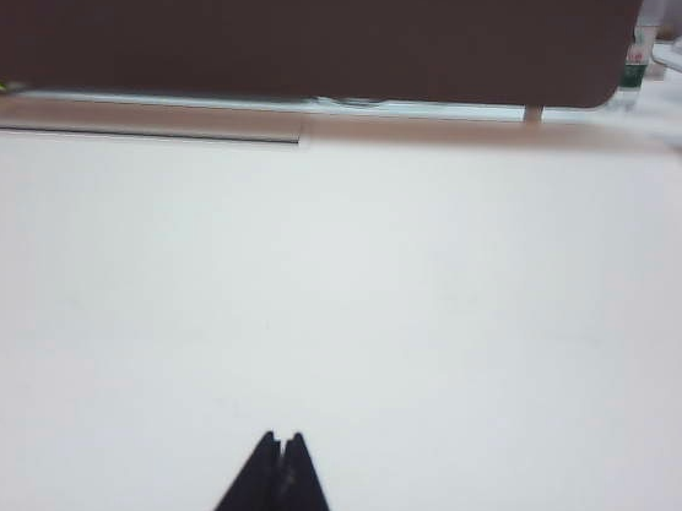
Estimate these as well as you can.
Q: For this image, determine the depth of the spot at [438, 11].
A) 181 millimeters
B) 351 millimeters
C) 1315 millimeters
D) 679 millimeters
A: D
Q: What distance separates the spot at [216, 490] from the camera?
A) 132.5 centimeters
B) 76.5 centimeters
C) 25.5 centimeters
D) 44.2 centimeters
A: C
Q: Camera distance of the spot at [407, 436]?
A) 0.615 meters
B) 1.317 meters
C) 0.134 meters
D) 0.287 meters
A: D
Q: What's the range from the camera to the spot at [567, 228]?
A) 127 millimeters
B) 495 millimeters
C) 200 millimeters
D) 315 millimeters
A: B
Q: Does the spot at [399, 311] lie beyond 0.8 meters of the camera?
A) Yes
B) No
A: B
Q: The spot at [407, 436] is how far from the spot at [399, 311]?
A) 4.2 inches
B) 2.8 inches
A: A
